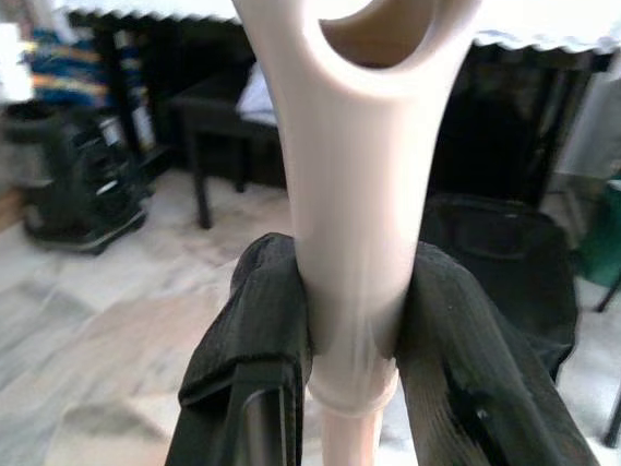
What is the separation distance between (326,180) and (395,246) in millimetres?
18

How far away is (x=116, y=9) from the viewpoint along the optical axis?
44.39 inches

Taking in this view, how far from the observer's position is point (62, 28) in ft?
3.934

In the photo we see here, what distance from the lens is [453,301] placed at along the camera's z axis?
0.261ft

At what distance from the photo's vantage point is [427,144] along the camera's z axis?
0.069 metres

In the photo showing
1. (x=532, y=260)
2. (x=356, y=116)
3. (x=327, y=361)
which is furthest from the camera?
(x=532, y=260)

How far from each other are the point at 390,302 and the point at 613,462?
3.372ft

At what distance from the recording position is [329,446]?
122mm

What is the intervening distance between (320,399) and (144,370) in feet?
3.259

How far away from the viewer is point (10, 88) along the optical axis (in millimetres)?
1151

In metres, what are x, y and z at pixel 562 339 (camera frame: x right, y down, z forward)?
(0.445, 0.189, 0.781)

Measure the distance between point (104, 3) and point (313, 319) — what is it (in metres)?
1.312

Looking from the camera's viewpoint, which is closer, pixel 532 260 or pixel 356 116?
pixel 356 116

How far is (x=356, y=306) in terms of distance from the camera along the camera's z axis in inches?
3.00

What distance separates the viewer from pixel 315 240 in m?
0.069

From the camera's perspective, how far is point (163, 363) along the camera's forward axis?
1.000 m

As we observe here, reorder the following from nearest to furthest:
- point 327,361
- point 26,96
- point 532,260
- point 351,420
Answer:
1. point 327,361
2. point 351,420
3. point 532,260
4. point 26,96

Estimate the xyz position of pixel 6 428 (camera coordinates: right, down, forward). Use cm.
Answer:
(-59.5, 38.2, 88.8)

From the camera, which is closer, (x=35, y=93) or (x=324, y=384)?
(x=324, y=384)

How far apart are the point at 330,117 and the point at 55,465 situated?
101.7cm

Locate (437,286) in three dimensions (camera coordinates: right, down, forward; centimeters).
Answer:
(2.4, 1.0, 8.3)
